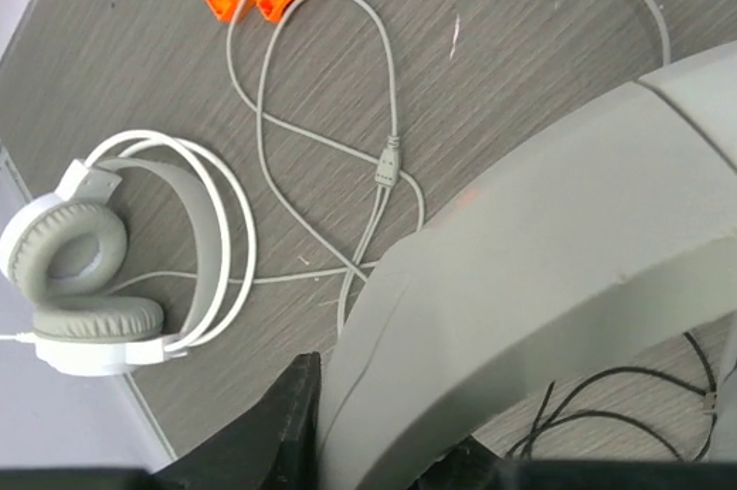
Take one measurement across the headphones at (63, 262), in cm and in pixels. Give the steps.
True size ≈ 15.6 cm
Opposite edges: (30, 203), (125, 372)
Apparent size = √((125 - 30)² + (372 - 203)²) = 194 px
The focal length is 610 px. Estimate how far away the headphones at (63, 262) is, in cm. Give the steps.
Depth = focal length · true size / apparent size = 610 · 15.6 / 194 = 49.1 cm
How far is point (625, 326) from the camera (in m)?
0.07
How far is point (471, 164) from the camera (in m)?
0.38
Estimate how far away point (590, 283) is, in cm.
6.4
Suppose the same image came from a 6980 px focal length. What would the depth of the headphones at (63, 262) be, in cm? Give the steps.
Depth = focal length · true size / apparent size = 6980 · 15.6 / 194 = 561.3 cm
